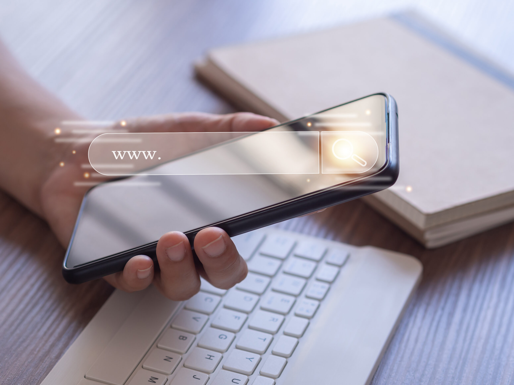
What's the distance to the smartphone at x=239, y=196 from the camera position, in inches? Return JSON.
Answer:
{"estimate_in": 12.2}
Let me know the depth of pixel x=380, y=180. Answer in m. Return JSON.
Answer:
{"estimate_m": 0.273}
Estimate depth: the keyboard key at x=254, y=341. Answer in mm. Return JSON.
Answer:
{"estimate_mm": 295}
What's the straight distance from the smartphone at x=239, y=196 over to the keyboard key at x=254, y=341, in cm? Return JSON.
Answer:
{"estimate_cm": 6.4}
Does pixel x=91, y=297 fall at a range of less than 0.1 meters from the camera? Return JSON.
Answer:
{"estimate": false}
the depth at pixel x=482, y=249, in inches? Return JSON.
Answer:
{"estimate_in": 13.5}
